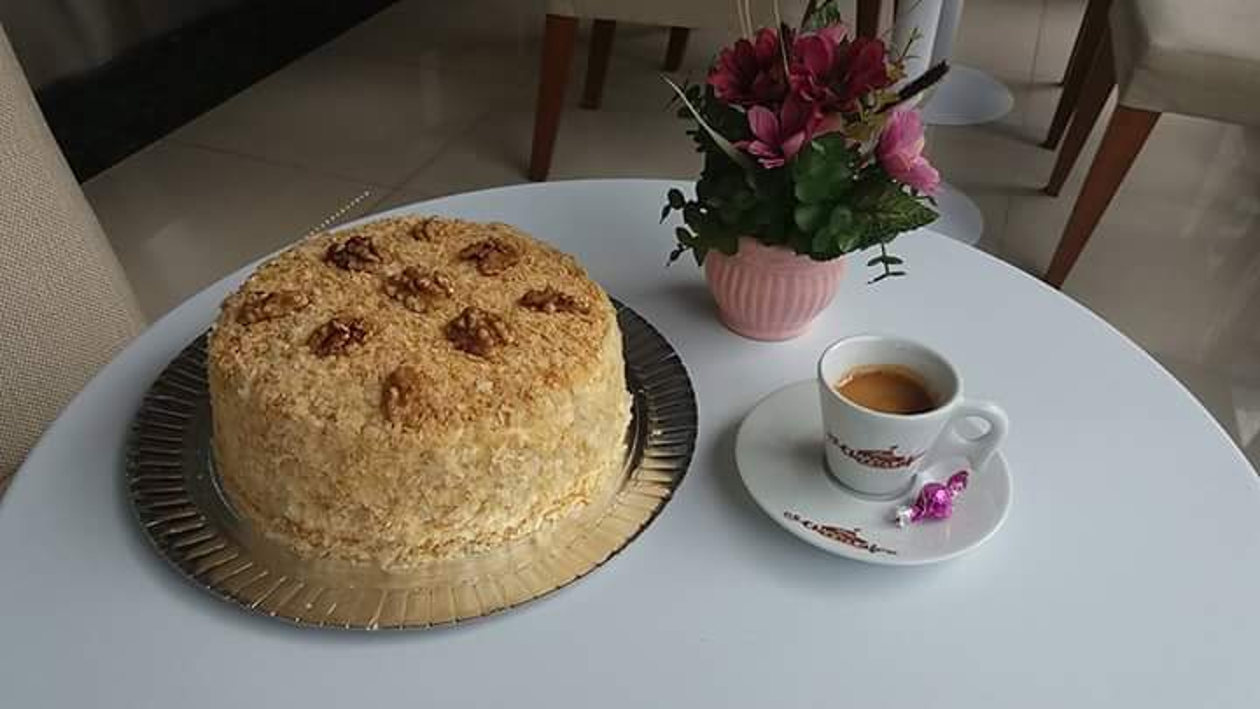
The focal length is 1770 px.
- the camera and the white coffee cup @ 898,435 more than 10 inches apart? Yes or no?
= Yes
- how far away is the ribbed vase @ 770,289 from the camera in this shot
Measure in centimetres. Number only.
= 94.1
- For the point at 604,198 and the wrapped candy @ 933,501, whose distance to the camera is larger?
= point at 604,198
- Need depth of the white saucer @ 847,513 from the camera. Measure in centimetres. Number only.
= 85.9
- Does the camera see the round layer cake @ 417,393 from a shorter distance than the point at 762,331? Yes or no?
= Yes
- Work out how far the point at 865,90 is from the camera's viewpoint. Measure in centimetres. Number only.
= 87.2
